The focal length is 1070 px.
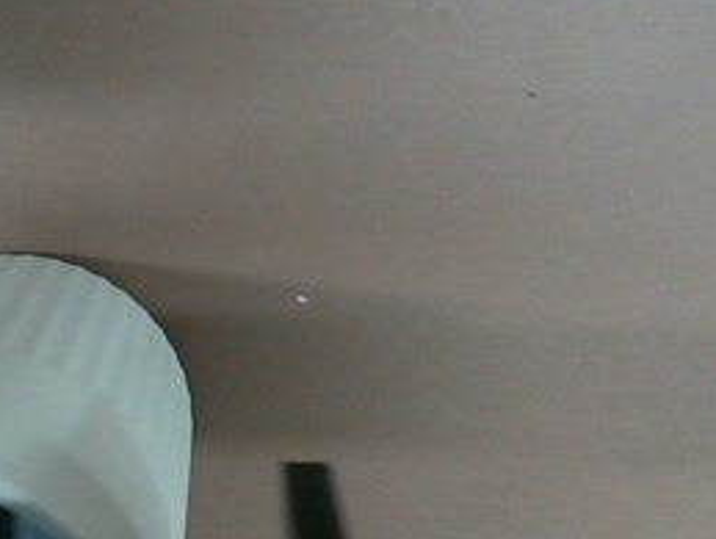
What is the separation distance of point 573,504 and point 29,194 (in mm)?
146

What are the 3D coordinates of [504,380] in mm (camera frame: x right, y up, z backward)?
(33, -24, -256)

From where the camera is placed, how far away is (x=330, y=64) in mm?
227

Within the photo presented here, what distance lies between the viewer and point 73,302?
22.1cm

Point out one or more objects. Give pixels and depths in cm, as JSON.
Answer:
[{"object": "cup", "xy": [20, 413], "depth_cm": 16.9}]

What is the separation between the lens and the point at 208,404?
25.3 centimetres

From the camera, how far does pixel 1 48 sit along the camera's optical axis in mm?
219

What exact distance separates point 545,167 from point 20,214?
116mm

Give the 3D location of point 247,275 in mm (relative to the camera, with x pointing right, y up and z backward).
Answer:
(-25, -1, -242)

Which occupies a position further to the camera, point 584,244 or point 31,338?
point 584,244

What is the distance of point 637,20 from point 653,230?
4.7 centimetres

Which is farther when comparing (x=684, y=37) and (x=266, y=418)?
(x=266, y=418)

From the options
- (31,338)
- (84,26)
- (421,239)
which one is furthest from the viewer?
(421,239)

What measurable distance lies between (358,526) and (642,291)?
86 mm

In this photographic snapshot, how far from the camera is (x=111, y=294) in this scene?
0.24m

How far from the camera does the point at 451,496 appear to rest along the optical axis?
0.27 metres

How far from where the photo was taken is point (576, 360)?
0.839 ft

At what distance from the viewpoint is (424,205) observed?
0.787 ft
